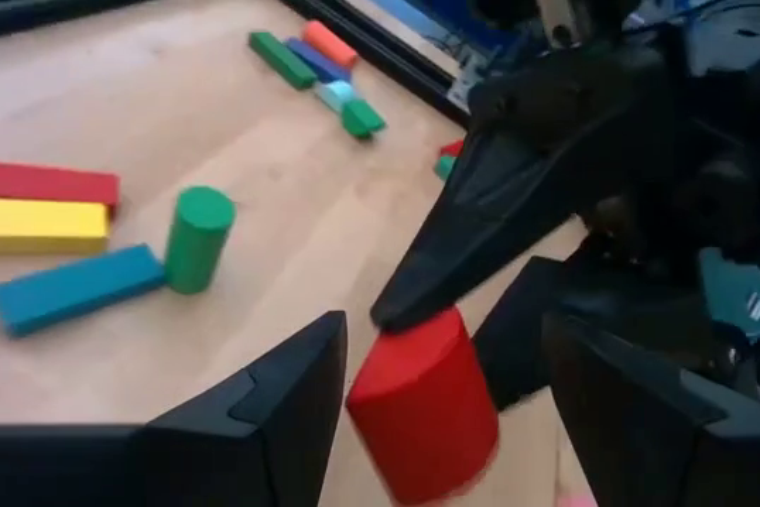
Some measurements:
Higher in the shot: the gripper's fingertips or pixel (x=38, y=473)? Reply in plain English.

The gripper's fingertips are higher in the shot.

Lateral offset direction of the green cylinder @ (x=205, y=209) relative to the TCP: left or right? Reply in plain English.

Measured against the claw, the green cylinder @ (x=205, y=209) lies left.

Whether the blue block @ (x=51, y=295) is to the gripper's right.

Nope

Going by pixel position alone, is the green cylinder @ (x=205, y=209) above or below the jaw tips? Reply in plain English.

In the photo, the green cylinder @ (x=205, y=209) is above the jaw tips.

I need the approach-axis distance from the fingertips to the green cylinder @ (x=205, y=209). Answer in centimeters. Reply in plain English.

Moving straight along its axis, the tool tip reaches the level of the green cylinder @ (x=205, y=209) after 13.5 centimeters.

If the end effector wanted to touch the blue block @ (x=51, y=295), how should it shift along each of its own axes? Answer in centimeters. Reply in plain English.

Using the gripper's own axes, the move from the fingertips to the blue block @ (x=51, y=295) is 17.9 centimeters to the left, 3.7 centimeters down and 10.3 centimeters forward.

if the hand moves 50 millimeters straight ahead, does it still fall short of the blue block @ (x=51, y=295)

Yep

